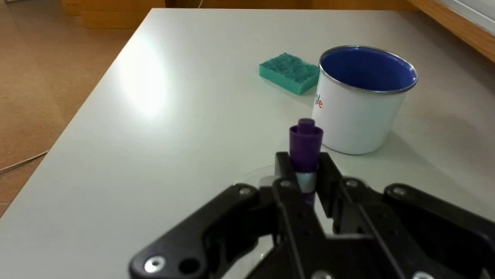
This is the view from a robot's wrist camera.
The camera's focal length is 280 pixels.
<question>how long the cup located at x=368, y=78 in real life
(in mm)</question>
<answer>129mm</answer>
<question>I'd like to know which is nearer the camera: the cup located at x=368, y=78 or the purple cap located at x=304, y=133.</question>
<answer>the purple cap</answer>
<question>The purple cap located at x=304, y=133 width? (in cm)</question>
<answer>1.7cm</answer>
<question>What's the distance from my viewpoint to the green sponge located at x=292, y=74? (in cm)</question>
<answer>43.3cm</answer>
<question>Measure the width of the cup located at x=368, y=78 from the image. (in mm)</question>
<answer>86mm</answer>
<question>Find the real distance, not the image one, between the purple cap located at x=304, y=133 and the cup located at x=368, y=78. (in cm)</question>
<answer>24.3cm</answer>
